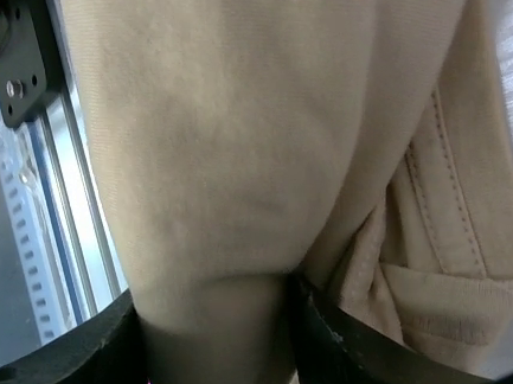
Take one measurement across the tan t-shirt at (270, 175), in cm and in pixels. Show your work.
True size ≈ 9.8 cm
Opposite edges: (106, 214), (507, 121)
Apparent size = √((507 - 106)² + (214 - 121)²) = 412 px
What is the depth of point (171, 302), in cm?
10.5
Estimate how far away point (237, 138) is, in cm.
9.4
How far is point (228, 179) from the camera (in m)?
0.10
